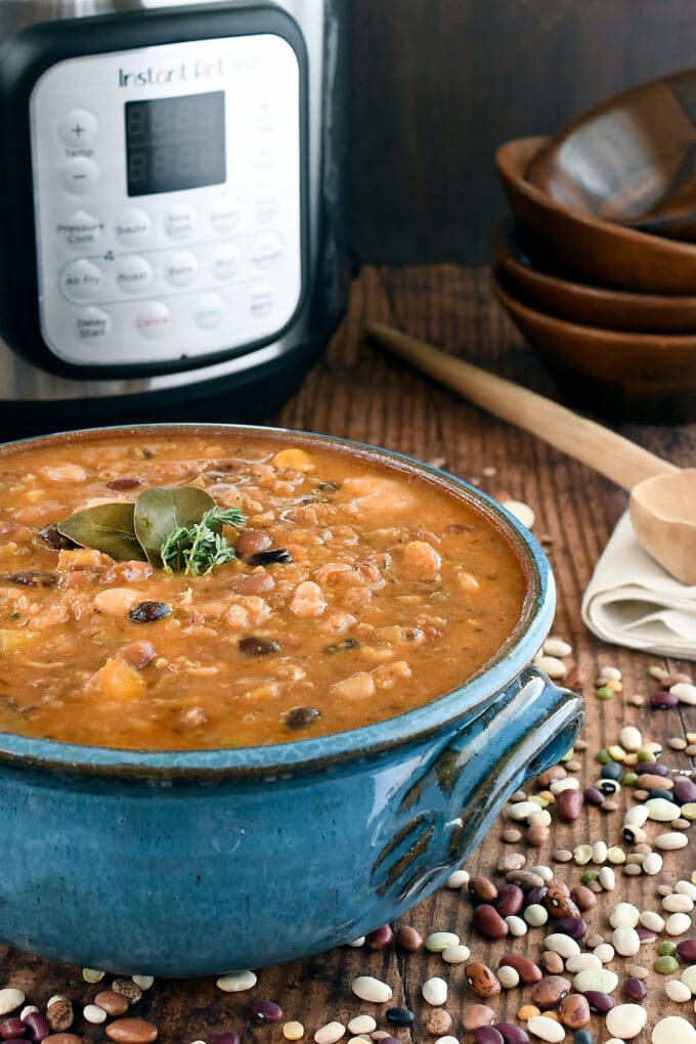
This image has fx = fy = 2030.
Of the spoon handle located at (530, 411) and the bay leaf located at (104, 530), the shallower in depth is the bay leaf.
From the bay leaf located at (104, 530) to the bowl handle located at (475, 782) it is 7 inches.
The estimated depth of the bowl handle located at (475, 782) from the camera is 29 inches.
